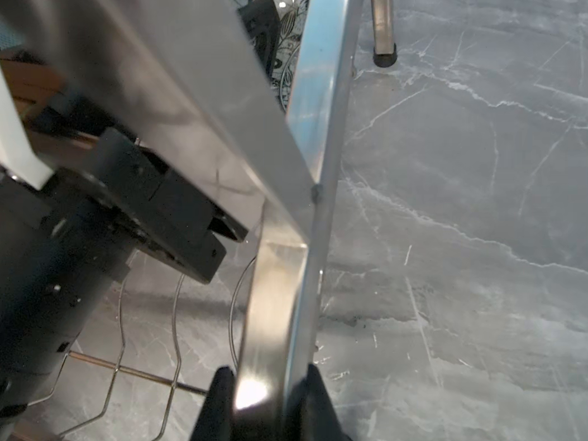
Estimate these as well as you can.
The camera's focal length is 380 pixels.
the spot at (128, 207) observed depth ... 4 in.
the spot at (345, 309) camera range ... 9 in.
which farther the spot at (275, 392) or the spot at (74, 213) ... The spot at (74, 213).
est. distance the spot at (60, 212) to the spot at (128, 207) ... 1 in.
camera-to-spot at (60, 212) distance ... 4 in.
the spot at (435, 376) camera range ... 8 in.
